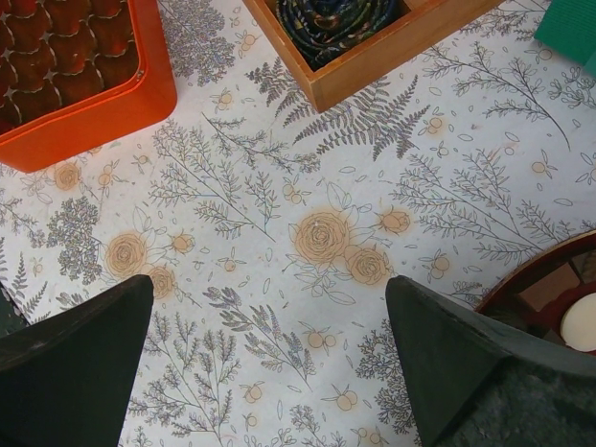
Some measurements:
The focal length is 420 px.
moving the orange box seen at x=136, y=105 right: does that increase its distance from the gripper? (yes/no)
No
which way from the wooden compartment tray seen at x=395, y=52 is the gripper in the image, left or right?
left
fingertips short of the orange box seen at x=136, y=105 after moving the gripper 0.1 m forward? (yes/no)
Yes
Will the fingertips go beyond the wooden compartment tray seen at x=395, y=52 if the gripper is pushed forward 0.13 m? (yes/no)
No
